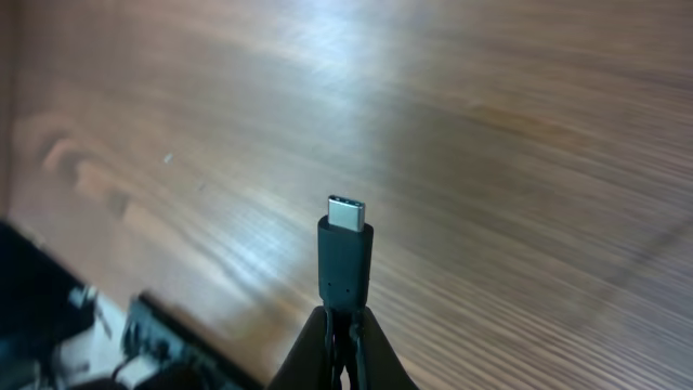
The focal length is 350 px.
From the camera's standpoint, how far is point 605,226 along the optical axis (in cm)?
24.6

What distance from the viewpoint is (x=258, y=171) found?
378mm

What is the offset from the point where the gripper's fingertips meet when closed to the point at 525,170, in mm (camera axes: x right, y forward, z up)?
(139, 170, 53)

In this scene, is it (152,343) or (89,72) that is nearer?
(152,343)

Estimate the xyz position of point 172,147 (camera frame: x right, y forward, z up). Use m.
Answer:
(-0.211, 0.434, 0.058)

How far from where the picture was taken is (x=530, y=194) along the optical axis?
26.5 cm

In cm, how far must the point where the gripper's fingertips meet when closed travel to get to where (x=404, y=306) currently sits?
24.1

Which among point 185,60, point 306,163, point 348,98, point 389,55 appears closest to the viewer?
point 389,55

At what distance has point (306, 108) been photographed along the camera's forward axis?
1.128 feet

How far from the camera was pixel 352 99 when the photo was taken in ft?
1.056

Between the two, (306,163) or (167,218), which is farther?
(167,218)

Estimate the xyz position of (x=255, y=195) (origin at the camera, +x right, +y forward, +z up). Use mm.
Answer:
(-96, 383, -1)

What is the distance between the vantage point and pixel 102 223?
51.9cm

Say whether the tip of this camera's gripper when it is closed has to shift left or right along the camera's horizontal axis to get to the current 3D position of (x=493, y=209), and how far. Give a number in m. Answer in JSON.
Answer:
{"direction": "right", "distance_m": 0.119}

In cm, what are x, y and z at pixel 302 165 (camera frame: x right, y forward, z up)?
(-4.0, 35.2, 2.9)

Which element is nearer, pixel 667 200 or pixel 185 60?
pixel 667 200

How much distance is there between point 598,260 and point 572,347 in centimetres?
7.0

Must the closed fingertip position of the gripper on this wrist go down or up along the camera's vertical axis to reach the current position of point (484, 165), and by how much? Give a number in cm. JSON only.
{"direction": "up", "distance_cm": 5.8}

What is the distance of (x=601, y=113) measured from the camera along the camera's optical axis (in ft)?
0.790

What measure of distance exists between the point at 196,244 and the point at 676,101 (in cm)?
46.2

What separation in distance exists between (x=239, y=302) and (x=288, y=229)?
4.67 inches

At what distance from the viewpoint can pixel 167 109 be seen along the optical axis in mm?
432

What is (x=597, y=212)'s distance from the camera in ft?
0.811

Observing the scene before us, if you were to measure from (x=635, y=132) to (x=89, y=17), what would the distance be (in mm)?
636

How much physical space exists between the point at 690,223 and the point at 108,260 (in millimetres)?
651

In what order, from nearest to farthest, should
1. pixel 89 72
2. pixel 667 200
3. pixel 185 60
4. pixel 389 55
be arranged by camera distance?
pixel 667 200 < pixel 389 55 < pixel 185 60 < pixel 89 72

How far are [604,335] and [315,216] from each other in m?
0.252
